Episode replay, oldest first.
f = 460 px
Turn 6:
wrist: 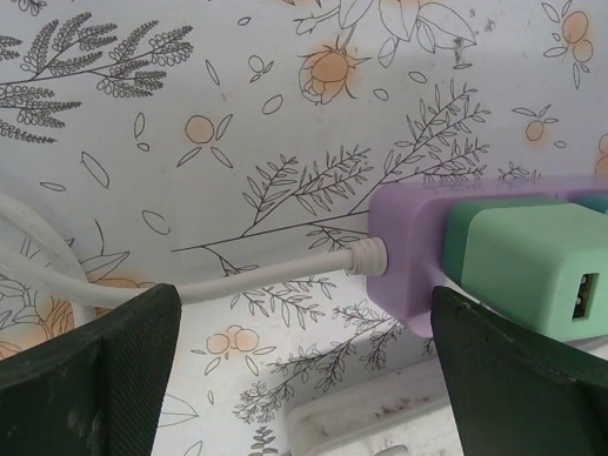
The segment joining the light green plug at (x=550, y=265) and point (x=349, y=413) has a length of 9.3 cm.
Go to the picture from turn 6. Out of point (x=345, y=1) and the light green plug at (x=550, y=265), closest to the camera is the light green plug at (x=550, y=265).
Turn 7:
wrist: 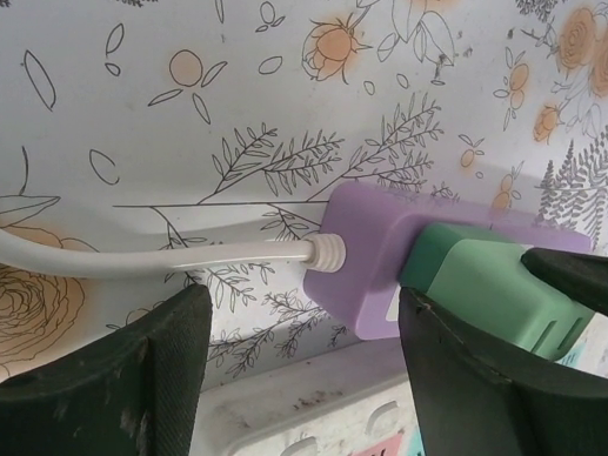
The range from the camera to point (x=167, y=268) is 13.8 cm.
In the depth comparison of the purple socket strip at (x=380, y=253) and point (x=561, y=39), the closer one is the purple socket strip at (x=380, y=253).
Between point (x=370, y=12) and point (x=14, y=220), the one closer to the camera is point (x=14, y=220).
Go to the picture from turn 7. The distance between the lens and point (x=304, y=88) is 14.5 cm.
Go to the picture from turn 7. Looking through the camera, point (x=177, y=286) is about 14.6 cm away.
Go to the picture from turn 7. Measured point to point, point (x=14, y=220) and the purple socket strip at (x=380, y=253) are 10.3 cm apart.
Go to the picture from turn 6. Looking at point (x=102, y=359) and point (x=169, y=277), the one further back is point (x=169, y=277).
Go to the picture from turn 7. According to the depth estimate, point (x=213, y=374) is 16.7 cm from the camera.
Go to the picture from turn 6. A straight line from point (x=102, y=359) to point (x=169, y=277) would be 6.7 cm long.
